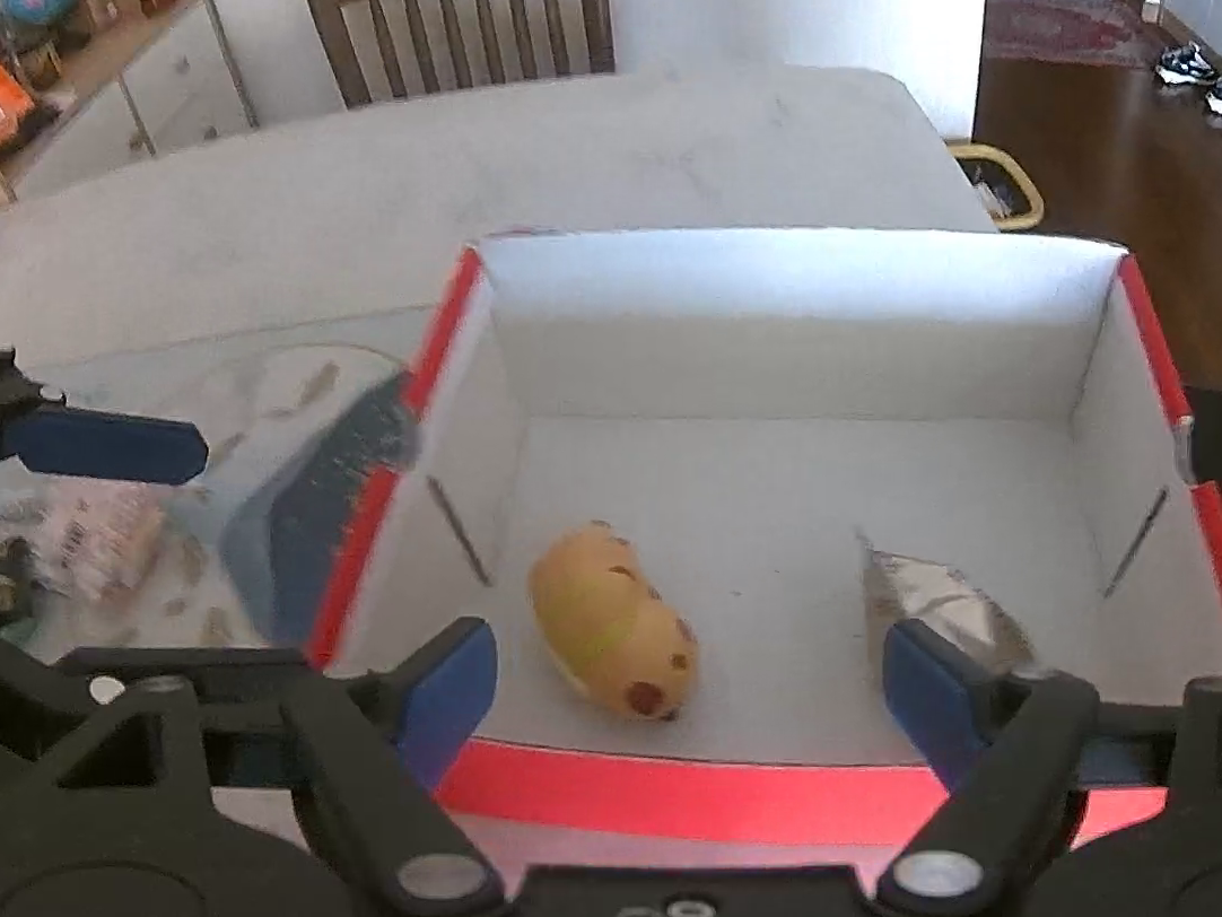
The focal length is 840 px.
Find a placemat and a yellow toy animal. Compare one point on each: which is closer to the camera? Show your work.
Placemat: at (284, 412), depth ≈ 44.1 cm
Yellow toy animal: at (617, 638), depth ≈ 28.5 cm
Compare the depths: 28.5 < 44.1
Closer: yellow toy animal
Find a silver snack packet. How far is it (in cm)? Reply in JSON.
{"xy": [950, 604], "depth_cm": 27.5}
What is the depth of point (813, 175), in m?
0.542
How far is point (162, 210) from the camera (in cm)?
62.2
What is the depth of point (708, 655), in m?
0.324
